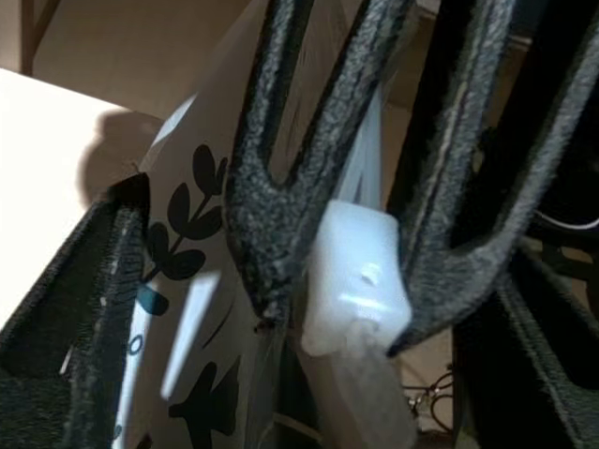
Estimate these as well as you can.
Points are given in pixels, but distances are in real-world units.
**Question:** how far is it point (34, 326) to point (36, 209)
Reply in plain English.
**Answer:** The real-world distance between point (34, 326) and point (36, 209) is approximately 8.2 inches.

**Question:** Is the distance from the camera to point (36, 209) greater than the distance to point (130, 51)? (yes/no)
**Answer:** No.

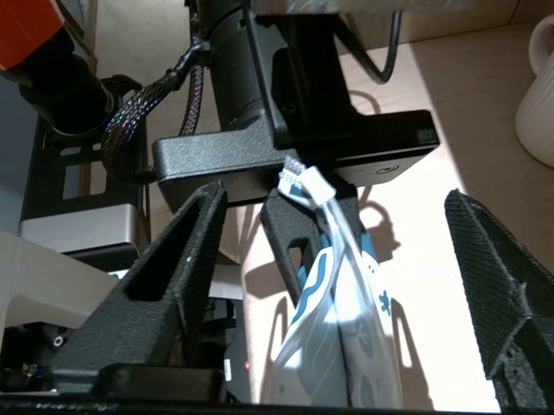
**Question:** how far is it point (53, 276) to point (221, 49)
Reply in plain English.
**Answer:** The real-world distance between point (53, 276) and point (221, 49) is approximately 9.3 inches.

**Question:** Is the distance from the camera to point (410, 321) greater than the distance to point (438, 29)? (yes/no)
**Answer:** No.

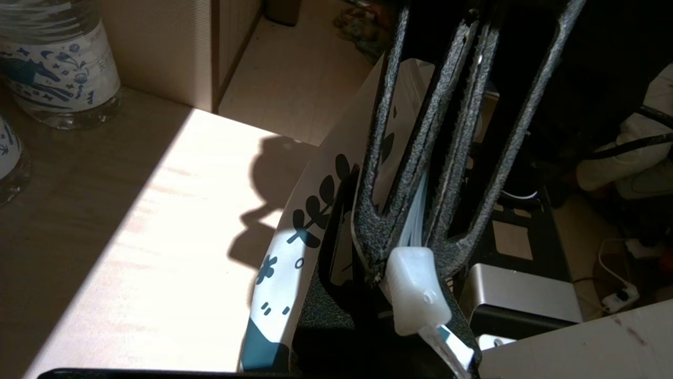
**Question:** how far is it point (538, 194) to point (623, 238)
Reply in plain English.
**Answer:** The real-world distance between point (538, 194) and point (623, 238) is approximately 58.5 inches.

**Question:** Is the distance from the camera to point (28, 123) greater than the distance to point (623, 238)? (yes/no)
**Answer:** No.

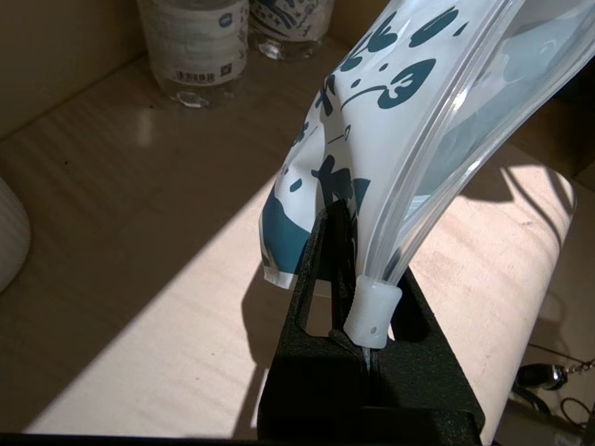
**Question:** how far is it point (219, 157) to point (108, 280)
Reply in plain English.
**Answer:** The real-world distance between point (219, 157) and point (108, 280) is approximately 4.3 inches.

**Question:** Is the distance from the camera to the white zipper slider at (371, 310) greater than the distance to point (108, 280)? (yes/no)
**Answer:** No.

